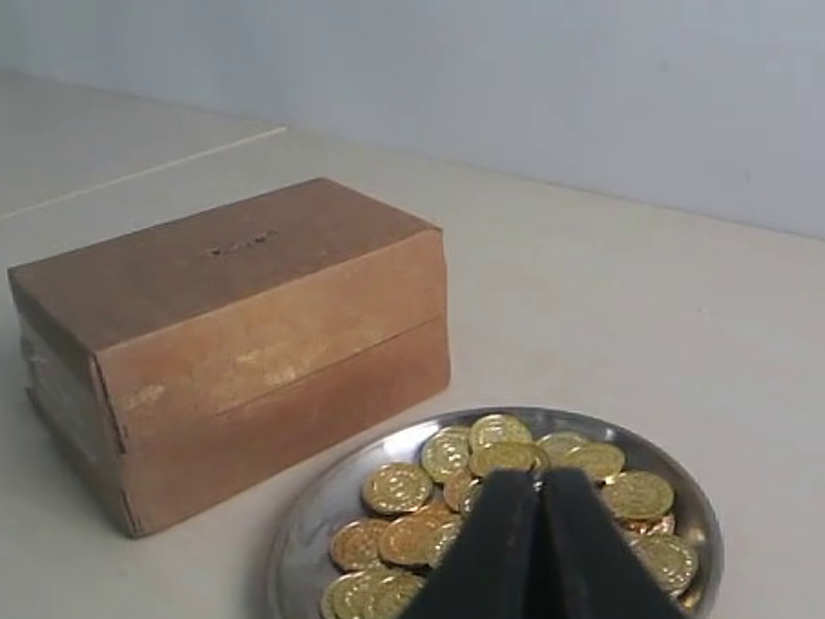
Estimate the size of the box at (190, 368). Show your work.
True span ~ 23.7 cm
Edges: (38, 413), (446, 293)
Span in the image = sqrt((446 - 38)**2 + (413 - 293)**2) = 425 px
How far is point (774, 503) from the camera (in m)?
0.44
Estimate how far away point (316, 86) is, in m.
1.01
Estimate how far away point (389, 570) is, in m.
0.41
